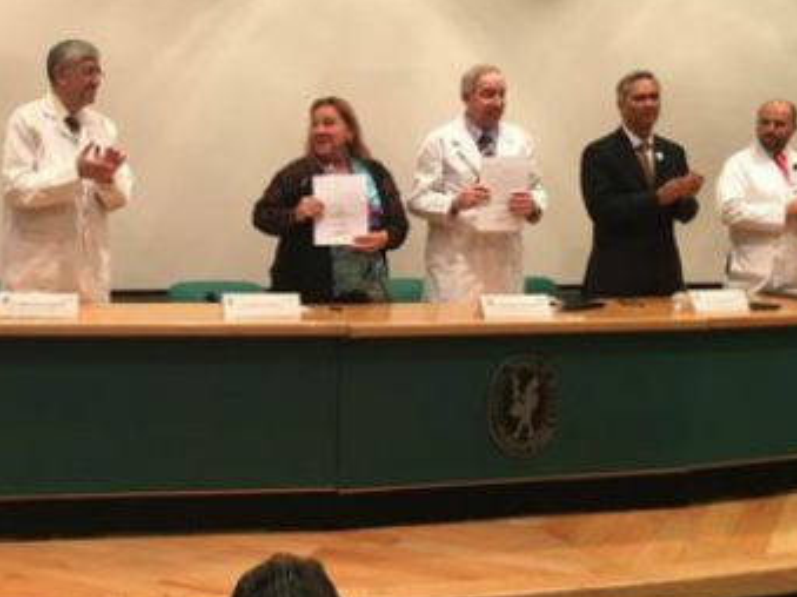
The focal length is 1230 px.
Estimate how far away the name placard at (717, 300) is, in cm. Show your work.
Edges: (685, 302), (749, 302)
Physical size ≈ 21.2 cm
Size in the image = 749 - 685 = 64 px
Depth = focal length × physical size / size in the image = 1230 × 21.2 / 64 = 407.4 cm
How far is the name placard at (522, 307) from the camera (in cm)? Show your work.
Edges: (479, 306), (556, 306)
Physical size ≈ 23.7 cm
Size in the image = 556 - 479 = 77 px
Depth = focal length × physical size / size in the image = 1230 × 23.7 / 77 = 378.6 cm
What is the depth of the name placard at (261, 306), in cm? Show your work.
Edges: (221, 307), (304, 306)
Physical size ≈ 24.5 cm
Size in the image = √((304 - 221)² + (307 - 306)²) = 83 px
Depth = focal length × physical size / size in the image = 1230 × 24.5 / 83 = 363.1 cm
